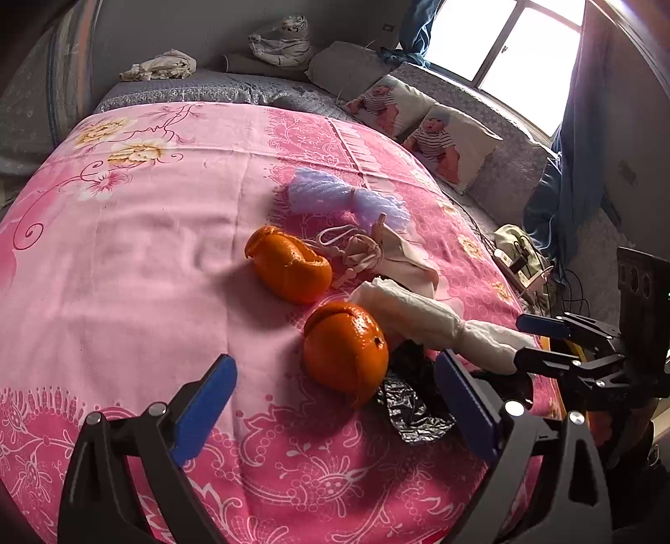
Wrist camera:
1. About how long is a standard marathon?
About 42 kilometres
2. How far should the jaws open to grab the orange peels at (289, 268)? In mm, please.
67 mm, roughly.
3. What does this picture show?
It shows a gripper facing orange peels and other small discarded-looking items on a pink floral cloth, in a room with a couch and a bright window.
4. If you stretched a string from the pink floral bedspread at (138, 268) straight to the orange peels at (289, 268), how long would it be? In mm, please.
Close to 118 mm.
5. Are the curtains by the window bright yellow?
No, the curtains are blue.
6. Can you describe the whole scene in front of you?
I'm looking at a surface covered with a pink floral cloth, with orange peels, a pale bundle of string, some crumpled whitish items and a shiny dark wrapper on it. Behind it are a grey patterned couch, cushions printed with a picture of a child, and a bright window with blue curtains. My gripper's two fingers reach in from the bottom, and another dark gripper-like device is at the right.
